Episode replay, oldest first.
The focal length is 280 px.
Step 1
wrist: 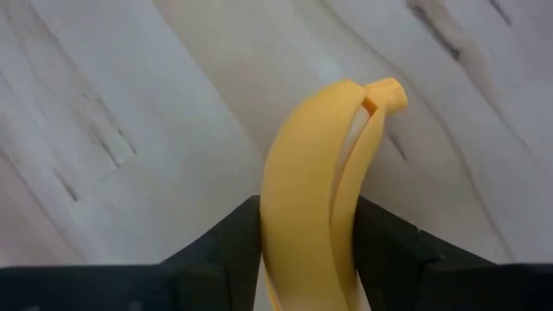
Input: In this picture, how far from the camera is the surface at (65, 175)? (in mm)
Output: Roughly 123 mm.
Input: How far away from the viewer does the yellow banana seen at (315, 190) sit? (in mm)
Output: It's about 78 mm away.
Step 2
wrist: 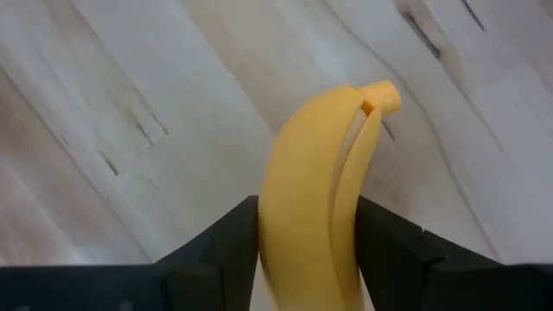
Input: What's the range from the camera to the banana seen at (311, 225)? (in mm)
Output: It's roughly 81 mm from the lens.
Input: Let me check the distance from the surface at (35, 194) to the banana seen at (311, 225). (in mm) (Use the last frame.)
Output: Just about 164 mm.
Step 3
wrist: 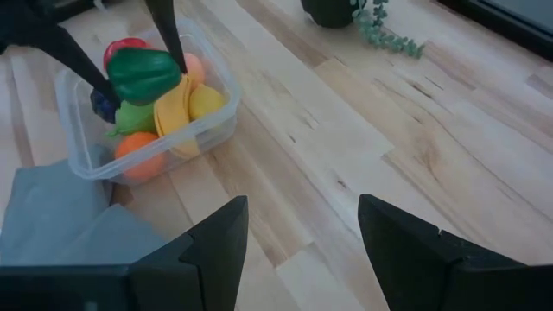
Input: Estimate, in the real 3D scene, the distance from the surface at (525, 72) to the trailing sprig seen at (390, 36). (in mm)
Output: 162 mm
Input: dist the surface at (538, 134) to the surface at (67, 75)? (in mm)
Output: Close to 513 mm.
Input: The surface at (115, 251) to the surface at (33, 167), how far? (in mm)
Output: roughly 190 mm
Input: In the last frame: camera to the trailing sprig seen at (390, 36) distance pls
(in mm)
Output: Roughly 370 mm.
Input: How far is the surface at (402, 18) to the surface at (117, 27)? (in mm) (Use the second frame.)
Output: Best guess: 135 mm.
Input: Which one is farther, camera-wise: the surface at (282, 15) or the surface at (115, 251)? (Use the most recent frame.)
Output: It's the surface at (282, 15).
